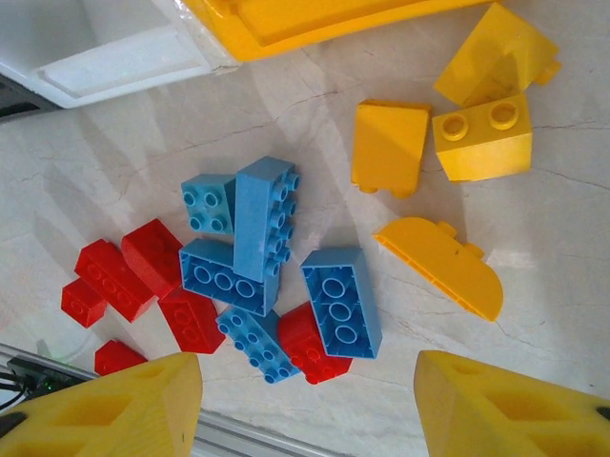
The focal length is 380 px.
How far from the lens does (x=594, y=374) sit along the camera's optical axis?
7.57 inches

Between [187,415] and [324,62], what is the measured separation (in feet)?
0.52

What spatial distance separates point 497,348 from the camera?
0.21m

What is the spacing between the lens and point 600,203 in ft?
0.52

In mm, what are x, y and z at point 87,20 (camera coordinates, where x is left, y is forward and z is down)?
(121, 211, -119)

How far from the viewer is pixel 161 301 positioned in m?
0.27

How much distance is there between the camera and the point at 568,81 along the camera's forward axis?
0.15 metres

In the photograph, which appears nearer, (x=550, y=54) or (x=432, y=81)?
(x=550, y=54)

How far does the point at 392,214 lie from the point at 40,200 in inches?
11.76

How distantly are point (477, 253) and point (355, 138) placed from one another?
7.6 cm

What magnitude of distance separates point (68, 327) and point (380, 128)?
1.306ft

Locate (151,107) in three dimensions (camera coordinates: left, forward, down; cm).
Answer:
(9.3, 23.1, -7.6)

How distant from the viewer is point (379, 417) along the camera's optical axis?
0.880 feet

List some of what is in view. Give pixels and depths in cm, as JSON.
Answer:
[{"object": "yellow bricks", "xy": [481, 138], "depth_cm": 13.3}, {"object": "orange bin", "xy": [315, 19], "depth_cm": 13.7}]

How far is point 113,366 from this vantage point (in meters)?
0.35

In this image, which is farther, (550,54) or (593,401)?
(550,54)

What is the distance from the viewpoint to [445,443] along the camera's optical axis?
0.07m
